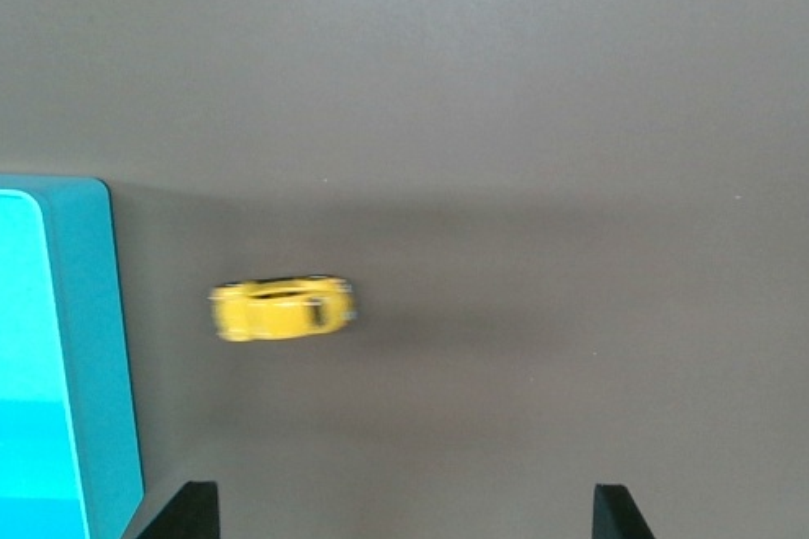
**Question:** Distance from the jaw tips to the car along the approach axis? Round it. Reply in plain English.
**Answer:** About 30 centimetres along the axis.

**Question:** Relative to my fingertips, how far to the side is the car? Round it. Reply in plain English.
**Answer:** Roughly 10 centimetres to the left.

